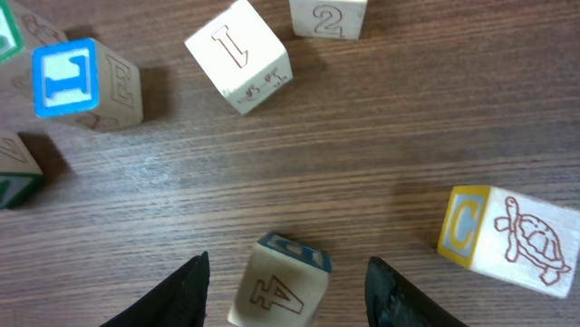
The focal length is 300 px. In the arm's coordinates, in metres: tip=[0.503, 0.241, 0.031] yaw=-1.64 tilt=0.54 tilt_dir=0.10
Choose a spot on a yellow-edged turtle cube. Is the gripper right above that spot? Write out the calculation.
Yellow-edged turtle cube: at (507, 238)
Spot straight below the gripper: (289, 264)
Error right in the picture: about 0.072 m
Error up in the picture: about 0.010 m
Picture right, in the arm's axes = (cos(yaw), sin(yaw)) = (cos(-1.64), sin(-1.64)) = (-0.069, -0.998)
Picture up, in the arm's axes = (-sin(yaw), cos(yaw)) = (0.998, -0.069)
Move = error right * picture right + error up * picture up = 0.072 * (-0.069, -0.998) + 0.010 * (0.998, -0.069) = (0.005, -0.073) m
New position = tip + move = (0.503, 0.241) + (0.005, -0.073) = (0.508, 0.168) m
Length of the move = sqrt(0.005^2 + (-0.073)^2) = 0.073 m
Lined up (within 0.02 m)? 0.073 >= 0.02, so no
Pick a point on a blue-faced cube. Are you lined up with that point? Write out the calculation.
Blue-faced cube: at (86, 84)
Spot straight below the gripper: (289, 264)
Error right in the picture: about -0.085 m
Error up in the picture: about 0.068 m
Picture right, in the arm's axes = (cos(yaw), sin(yaw)) = (cos(-1.64), sin(-1.64)) = (-0.069, -0.998)
Picture up, in the arm's axes = (-sin(yaw), cos(yaw)) = (0.998, -0.069)
Move = error right * picture right + error up * picture up = -0.085 * (-0.069, -0.998) + 0.068 * (0.998, -0.069) = (0.074, 0.080) m
New position = tip + move = (0.503, 0.241) + (0.074, 0.080) = (0.577, 0.321) m
Length of the move = sqrt(0.074^2 + 0.080^2) = 0.109 m
Lined up (within 0.02 m)? 0.109 >= 0.02, so no
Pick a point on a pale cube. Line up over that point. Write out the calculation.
Pale cube: at (237, 55)
Spot straight below the gripper: (289, 264)
Error right in the picture: about -0.020 m
Error up in the picture: about 0.078 m
Picture right, in the arm's axes = (cos(yaw), sin(yaw)) = (cos(-1.64), sin(-1.64)) = (-0.069, -0.998)
Picture up, in the arm's axes = (-sin(yaw), cos(yaw)) = (0.998, -0.069)
Move = error right * picture right + error up * picture up = -0.020 * (-0.069, -0.998) + 0.078 * (0.998, -0.069) = (0.079, 0.015) m
New position = tip + move = (0.503, 0.241) + (0.079, 0.015) = (0.582, 0.256) m
Length of the move = sqrt(0.079^2 + 0.015^2) = 0.080 m
Lined up before moving (within 0.02 m)? 0.080 >= 0.02, so no
